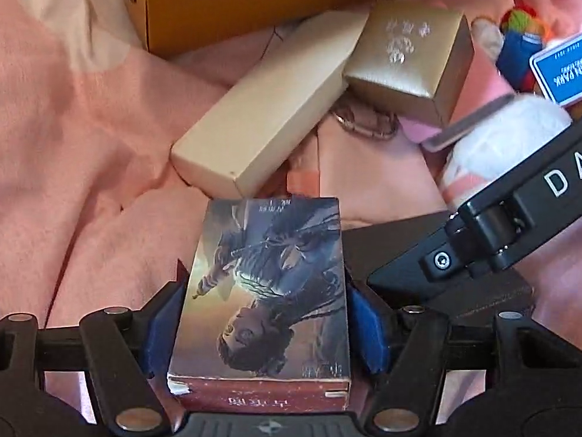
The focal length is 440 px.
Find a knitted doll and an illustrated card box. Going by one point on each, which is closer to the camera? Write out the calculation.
Knitted doll: at (517, 42), depth ~ 25.2 cm
Illustrated card box: at (267, 288), depth ~ 13.8 cm
Compare the depths: 13.8 < 25.2
Answer: illustrated card box
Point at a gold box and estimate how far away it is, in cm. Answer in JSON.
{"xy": [408, 59], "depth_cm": 22.1}
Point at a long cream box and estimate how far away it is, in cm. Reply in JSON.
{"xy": [267, 105], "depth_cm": 24.4}
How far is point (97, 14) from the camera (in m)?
0.233
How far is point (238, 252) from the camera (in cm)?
15.2
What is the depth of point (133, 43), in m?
0.240
